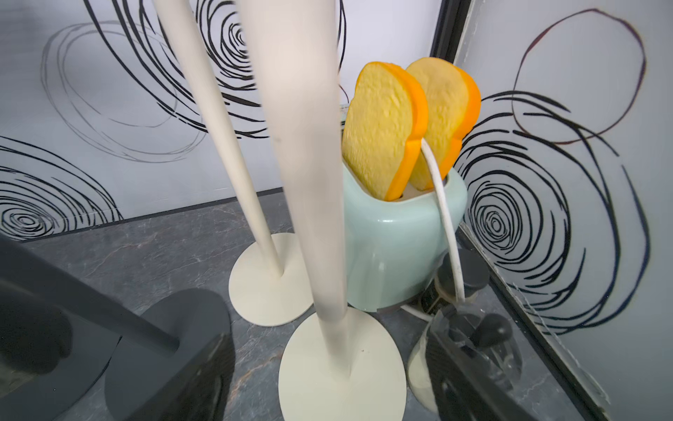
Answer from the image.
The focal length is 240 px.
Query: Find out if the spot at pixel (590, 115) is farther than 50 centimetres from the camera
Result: no
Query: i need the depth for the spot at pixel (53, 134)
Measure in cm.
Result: 35.8 centimetres
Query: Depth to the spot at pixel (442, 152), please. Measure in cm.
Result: 20.1 centimetres
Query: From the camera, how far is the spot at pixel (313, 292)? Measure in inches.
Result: 4.6 inches
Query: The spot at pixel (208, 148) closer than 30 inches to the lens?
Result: yes
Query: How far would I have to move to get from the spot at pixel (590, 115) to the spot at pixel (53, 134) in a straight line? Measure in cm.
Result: 69.0 centimetres
